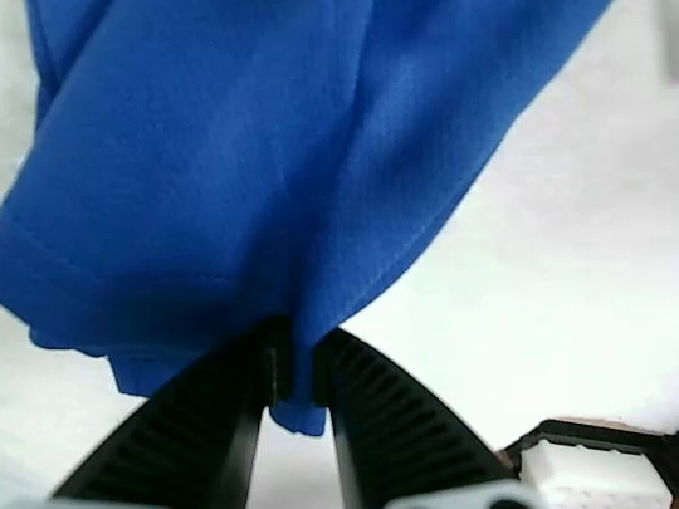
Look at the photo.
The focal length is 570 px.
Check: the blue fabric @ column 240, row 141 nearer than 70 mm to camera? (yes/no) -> No.
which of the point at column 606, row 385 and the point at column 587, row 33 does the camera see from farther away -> The point at column 606, row 385.
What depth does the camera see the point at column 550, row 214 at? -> 154 mm.
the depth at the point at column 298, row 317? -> 137 mm.
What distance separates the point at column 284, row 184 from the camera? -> 136 mm.
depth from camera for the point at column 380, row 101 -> 129 mm.
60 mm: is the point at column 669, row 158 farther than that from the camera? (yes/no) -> Yes.
